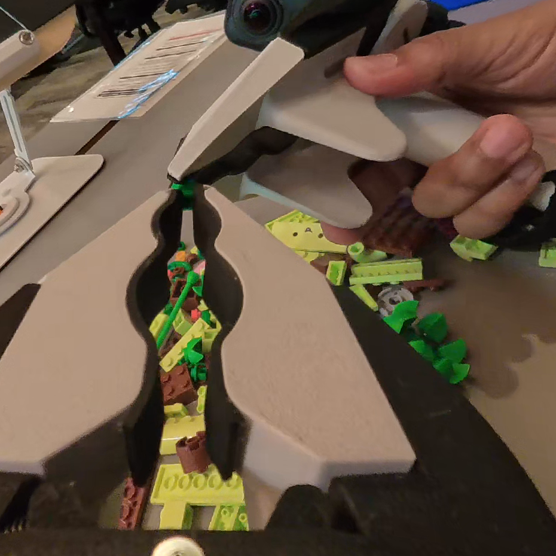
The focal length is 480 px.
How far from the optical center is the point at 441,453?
0.241ft

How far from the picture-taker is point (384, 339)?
0.09 m

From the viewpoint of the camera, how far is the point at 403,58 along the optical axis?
177mm

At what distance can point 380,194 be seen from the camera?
0.703 ft

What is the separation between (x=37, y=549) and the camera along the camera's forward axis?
50 mm

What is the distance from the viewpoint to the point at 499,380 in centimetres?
20.4

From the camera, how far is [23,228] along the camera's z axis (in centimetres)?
41.4

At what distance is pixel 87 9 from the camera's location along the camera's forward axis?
221.7cm
